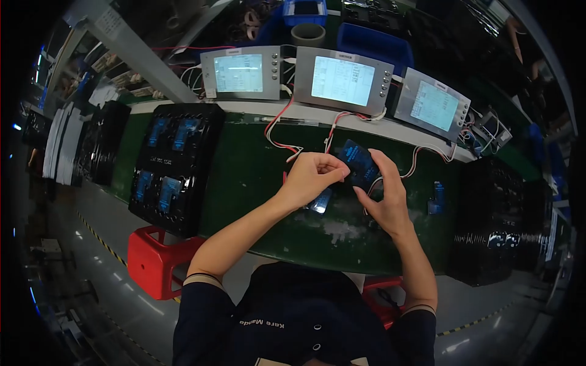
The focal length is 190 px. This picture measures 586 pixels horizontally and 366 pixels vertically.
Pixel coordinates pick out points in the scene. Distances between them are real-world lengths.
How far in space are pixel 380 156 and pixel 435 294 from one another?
12.85 inches

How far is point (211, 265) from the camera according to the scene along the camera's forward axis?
26.7 centimetres

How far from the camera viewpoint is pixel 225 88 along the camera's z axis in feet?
1.20

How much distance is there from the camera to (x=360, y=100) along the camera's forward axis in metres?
0.34

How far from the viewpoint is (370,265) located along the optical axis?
1.141ft

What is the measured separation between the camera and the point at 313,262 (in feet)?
1.16

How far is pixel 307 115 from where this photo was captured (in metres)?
0.41

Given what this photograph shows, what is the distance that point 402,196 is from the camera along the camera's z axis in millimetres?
253

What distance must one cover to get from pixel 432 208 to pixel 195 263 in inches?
19.81

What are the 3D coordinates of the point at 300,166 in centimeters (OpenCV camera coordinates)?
(0.4, -2.4, 26.8)

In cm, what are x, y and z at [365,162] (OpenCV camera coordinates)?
(10.9, -3.4, 28.7)

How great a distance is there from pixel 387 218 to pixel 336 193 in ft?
0.41

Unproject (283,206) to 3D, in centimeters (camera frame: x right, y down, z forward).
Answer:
(-2.0, 3.1, 25.9)

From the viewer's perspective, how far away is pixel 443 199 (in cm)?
34.2

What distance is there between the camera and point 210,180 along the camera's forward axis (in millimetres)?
383

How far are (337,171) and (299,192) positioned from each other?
67 millimetres
